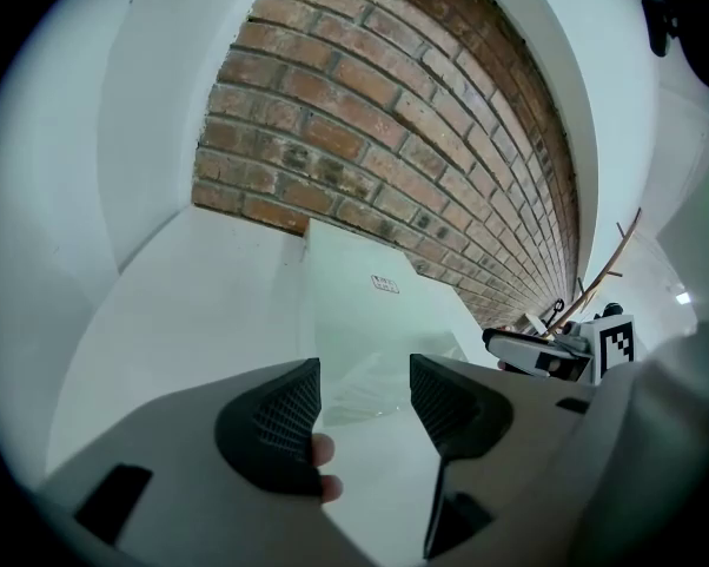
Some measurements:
Q: Am I right that the spot at x=395, y=226 is closer to the camera than the spot at x=263, y=258, or not? (Y/N)
A: N
Q: If I'm looking through this camera, how far away is the spot at x=352, y=205? Report lengths in centimetres. Number only.
A: 35.0
Q: How much deeper does the spot at x=485, y=292 sit in the image than the spot at x=454, y=131? Report lengths in centimetres. Number only.
A: 47.4
Q: How far back from the lens is the spot at x=472, y=129? Report lengths in centimetres. Number only.
A: 26.2
